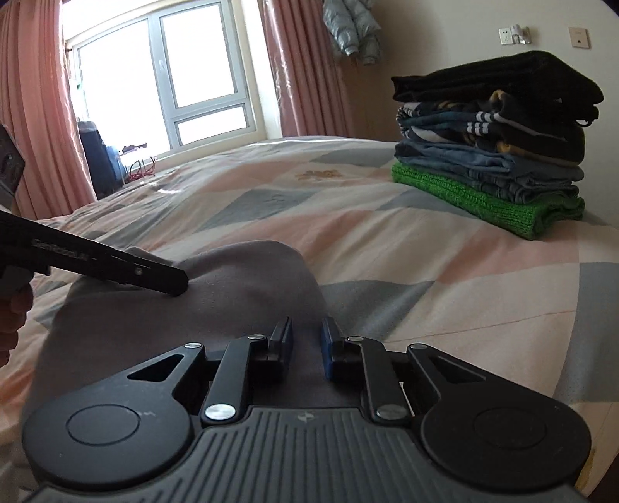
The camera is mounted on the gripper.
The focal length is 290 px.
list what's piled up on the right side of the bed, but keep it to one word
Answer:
clothes
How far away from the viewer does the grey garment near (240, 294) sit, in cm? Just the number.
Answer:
16.2
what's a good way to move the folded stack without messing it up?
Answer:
support it from underneath the green knit at the bottom and keep it level as you lift.
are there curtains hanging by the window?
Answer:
yes, there are pink curtains on both sides of it.
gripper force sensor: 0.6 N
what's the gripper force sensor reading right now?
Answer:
0.6 N
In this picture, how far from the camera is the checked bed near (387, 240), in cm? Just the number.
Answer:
27.3
